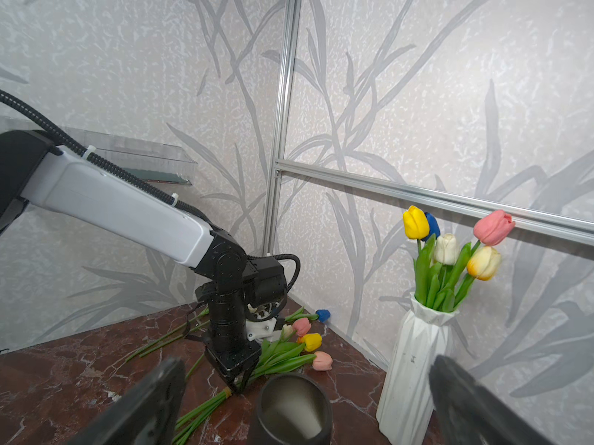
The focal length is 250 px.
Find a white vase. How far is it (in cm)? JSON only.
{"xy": [404, 411], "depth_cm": 40.5}
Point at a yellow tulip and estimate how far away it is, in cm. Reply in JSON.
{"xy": [483, 264], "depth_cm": 33.8}
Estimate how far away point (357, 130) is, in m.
0.65
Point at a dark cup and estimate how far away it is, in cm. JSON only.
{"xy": [293, 418], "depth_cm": 24.2}
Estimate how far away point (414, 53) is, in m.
0.54
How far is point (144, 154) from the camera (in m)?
0.60
